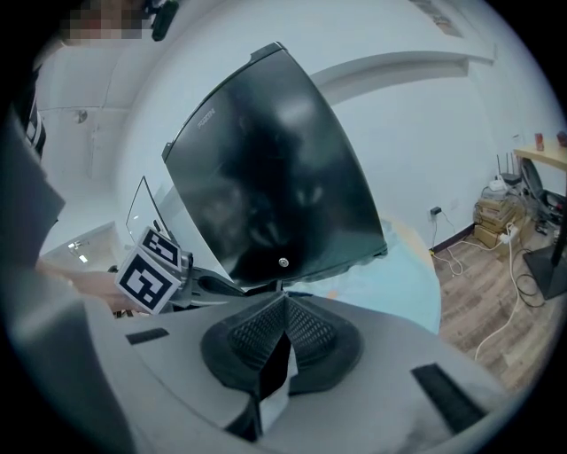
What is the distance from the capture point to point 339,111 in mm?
463

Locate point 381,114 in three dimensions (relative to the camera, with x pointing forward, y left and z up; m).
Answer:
(0.417, -0.434, 0.486)

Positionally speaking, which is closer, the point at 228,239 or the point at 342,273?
the point at 342,273

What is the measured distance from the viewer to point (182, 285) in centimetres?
14.2

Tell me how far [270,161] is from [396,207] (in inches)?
25.59

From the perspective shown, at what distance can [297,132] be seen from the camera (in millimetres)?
188

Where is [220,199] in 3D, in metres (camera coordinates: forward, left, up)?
(0.264, 0.137, 0.051)

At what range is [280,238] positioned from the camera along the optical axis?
26.2cm

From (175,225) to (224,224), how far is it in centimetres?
156.5

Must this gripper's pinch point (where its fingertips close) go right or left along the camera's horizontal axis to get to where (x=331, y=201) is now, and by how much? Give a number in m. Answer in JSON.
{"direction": "right", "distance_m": 0.086}

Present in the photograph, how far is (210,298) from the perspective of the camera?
159mm

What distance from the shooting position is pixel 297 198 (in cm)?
22.6

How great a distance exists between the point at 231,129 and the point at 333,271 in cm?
34.3

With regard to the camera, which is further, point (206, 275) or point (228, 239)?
point (228, 239)

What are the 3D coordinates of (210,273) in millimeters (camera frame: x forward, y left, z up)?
(208, 130, -89)

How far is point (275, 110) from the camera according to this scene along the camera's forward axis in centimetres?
18.0

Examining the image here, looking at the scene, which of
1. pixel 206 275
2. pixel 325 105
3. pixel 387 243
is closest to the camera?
pixel 325 105

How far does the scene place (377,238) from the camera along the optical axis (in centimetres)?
21.8

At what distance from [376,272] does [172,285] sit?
1.019 feet

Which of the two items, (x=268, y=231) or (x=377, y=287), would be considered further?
(x=268, y=231)

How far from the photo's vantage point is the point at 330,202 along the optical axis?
0.707 ft

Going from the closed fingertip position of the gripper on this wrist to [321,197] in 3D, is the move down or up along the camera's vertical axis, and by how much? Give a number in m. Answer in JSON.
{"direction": "up", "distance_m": 0.096}

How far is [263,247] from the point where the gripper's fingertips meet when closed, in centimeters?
17.8

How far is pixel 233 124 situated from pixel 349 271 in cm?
36.2

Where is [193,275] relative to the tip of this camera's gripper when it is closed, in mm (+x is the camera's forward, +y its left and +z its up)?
(73, 137, -30)

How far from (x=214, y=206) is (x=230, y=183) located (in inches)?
2.76

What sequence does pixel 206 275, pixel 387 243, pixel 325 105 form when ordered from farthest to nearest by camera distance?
1. pixel 387 243
2. pixel 206 275
3. pixel 325 105
